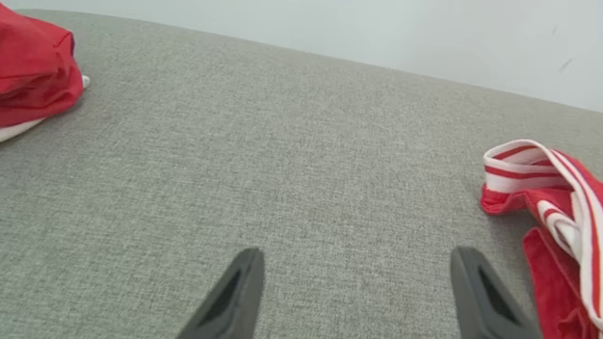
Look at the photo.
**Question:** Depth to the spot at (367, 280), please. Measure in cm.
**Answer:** 18.3cm

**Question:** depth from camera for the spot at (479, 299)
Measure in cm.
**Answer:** 8.2cm

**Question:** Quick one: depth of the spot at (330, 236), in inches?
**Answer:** 7.9in

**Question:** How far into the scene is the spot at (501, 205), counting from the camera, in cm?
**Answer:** 22.1cm

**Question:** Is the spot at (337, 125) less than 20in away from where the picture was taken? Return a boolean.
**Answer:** True

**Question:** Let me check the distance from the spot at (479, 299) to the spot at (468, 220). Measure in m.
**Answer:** 0.145m

